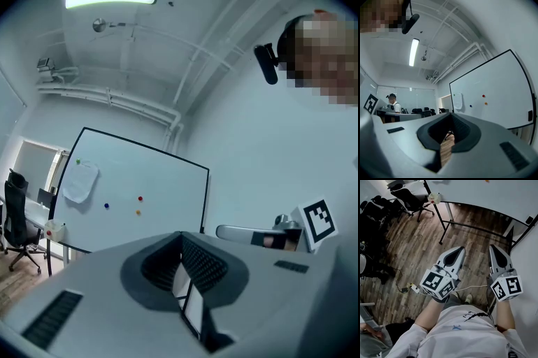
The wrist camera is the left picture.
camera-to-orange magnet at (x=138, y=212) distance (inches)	28.2
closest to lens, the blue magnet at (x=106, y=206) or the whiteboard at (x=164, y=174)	blue magnet
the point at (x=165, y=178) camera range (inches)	33.6
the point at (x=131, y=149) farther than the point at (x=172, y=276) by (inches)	27.5
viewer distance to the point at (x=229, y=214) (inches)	29.5
